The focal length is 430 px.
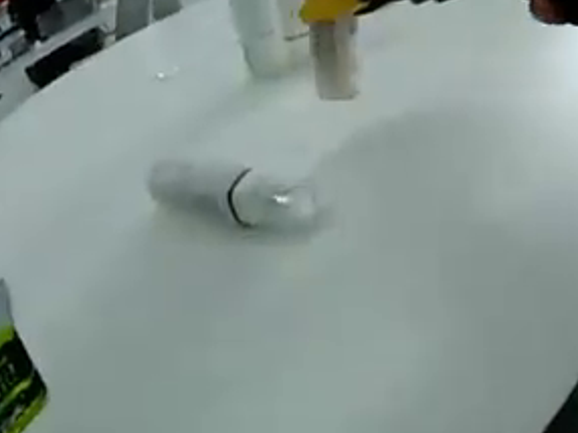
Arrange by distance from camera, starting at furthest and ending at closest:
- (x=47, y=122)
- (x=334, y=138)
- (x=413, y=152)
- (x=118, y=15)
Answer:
(x=118, y=15)
(x=47, y=122)
(x=334, y=138)
(x=413, y=152)

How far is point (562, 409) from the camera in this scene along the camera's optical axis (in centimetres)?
13.1

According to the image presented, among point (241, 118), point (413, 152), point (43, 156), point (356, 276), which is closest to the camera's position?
point (356, 276)

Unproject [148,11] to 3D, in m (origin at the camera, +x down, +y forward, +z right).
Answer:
(-0.971, 1.761, -0.683)

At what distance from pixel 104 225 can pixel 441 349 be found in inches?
10.37

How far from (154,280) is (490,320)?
189mm

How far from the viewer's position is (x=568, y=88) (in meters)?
0.323

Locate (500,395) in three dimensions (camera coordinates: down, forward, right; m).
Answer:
(0.069, 0.144, 0.083)

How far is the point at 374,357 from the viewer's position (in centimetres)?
17.3

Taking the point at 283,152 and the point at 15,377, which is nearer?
the point at 15,377

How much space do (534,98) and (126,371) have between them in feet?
1.182

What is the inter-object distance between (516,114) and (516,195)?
10.7cm

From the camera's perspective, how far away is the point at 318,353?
183 millimetres

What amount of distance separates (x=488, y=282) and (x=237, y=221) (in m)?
0.147

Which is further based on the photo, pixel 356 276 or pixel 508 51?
pixel 508 51

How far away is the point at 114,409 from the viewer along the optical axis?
0.620 ft

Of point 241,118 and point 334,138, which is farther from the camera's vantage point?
point 241,118

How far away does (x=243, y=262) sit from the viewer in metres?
0.239

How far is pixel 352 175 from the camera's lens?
0.276 m

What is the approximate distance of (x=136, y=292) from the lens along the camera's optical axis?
9.72 inches

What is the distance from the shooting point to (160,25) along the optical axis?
3.200 feet

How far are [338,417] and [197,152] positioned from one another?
260 millimetres

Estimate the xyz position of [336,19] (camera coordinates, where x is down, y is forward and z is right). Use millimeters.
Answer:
(-123, 245, 23)
